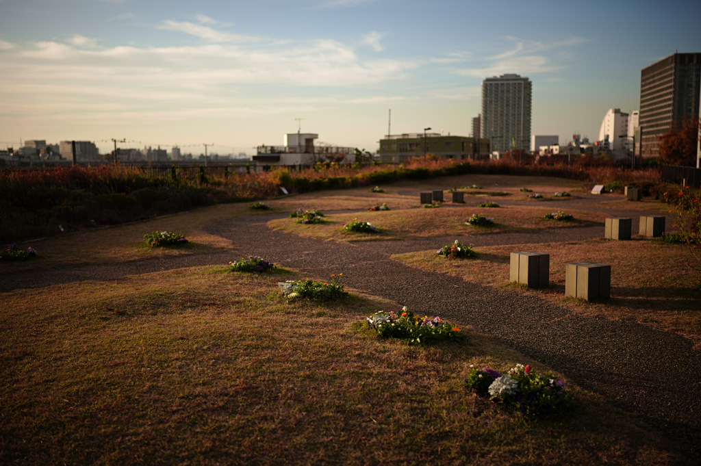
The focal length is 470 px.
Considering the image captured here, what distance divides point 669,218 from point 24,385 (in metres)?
17.2

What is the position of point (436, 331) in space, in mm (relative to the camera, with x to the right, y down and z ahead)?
(898, 1030, 4926)

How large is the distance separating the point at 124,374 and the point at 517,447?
320 cm

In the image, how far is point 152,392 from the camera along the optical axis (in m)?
3.79

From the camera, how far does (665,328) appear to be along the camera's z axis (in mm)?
5508

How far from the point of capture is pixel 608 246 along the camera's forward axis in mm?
10375

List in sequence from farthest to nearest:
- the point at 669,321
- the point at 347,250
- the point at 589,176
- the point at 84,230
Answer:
the point at 589,176, the point at 84,230, the point at 347,250, the point at 669,321

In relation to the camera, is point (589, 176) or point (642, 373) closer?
point (642, 373)

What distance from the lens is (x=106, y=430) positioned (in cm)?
331

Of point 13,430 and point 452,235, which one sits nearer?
point 13,430

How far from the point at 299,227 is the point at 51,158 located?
54.8 meters

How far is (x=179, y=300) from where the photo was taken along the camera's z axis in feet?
20.4

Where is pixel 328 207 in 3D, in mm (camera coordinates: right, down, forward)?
(-856, -1005, 18703)

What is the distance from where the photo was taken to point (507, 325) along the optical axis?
5.69 meters

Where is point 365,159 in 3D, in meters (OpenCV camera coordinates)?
(1.51, -7.60, 48.47)

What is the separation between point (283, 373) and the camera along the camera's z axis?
415 cm

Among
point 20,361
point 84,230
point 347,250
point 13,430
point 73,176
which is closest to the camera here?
point 13,430

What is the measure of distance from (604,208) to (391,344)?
1661cm

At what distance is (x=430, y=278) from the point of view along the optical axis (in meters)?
7.93

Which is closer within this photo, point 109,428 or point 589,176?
point 109,428

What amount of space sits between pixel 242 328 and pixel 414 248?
6.18 metres

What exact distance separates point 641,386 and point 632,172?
27495mm

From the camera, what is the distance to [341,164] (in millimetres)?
40656
